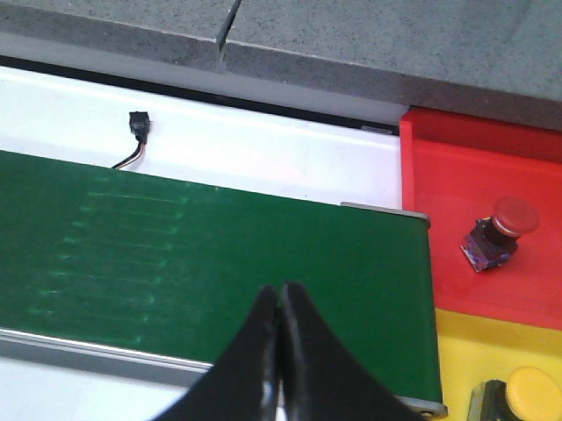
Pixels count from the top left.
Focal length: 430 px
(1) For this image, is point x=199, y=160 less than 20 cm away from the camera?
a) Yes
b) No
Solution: b)
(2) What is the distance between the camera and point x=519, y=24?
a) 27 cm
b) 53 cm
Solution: b)
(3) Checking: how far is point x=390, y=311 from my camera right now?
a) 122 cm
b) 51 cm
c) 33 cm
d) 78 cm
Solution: c)
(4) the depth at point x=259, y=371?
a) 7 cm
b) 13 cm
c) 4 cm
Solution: a)
